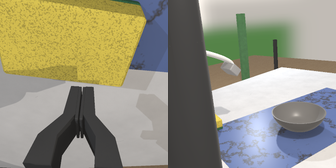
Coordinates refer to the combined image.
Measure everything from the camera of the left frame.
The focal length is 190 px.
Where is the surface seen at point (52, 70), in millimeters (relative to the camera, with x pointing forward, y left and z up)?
(159, 25, 11)

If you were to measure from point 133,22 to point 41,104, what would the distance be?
0.158 m

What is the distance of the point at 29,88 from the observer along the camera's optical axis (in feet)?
0.724

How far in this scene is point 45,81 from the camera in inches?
8.29

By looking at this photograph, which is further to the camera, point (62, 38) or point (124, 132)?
point (124, 132)

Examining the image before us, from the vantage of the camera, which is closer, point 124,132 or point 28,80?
point 28,80

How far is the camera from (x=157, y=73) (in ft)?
0.640

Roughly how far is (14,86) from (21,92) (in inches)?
0.44

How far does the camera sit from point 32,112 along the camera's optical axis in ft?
0.826

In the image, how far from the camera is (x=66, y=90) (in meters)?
0.220

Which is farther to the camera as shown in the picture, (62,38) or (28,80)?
(28,80)

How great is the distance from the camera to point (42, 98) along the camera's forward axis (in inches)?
9.12

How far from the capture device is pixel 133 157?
336 mm

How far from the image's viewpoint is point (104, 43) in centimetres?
13.8

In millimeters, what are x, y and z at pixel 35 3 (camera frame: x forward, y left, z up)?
(121, 30, 50)

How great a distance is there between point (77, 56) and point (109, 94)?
0.287ft

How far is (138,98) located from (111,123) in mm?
62
